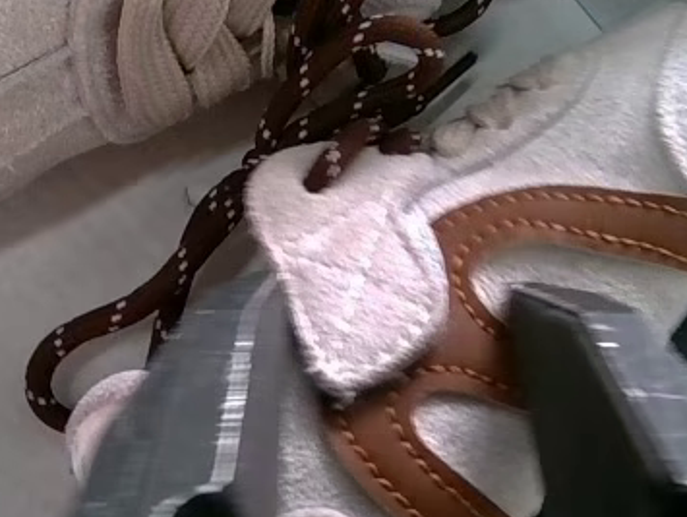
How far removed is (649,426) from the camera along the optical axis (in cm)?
6.8

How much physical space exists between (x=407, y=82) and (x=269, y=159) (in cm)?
2.6

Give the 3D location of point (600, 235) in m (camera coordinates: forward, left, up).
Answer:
(0.107, -0.036, 0.003)

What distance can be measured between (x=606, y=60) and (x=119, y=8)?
7.4 centimetres

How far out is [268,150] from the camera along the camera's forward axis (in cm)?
12.7

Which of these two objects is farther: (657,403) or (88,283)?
(88,283)

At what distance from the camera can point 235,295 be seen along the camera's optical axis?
0.097 m

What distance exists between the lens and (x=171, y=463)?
64 mm

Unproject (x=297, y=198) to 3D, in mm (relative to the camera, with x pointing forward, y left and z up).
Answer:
(115, 7, 9)

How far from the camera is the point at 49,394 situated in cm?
12.4

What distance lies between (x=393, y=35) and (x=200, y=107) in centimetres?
3.6

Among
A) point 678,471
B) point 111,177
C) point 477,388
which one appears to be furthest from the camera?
point 111,177

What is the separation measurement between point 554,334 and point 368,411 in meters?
0.026

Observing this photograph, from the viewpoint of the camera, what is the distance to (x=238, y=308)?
0.305 feet

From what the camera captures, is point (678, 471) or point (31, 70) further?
point (31, 70)

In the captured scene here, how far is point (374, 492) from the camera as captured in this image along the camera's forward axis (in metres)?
0.098

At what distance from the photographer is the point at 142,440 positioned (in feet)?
0.222

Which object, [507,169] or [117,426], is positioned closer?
[117,426]

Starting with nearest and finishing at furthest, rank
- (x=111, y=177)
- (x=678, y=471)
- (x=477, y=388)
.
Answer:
(x=678, y=471)
(x=477, y=388)
(x=111, y=177)

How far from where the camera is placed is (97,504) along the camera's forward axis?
61 millimetres

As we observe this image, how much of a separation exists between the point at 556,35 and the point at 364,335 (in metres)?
0.101

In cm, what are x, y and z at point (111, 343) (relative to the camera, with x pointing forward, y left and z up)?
(13.3, 4.1, -1.5)
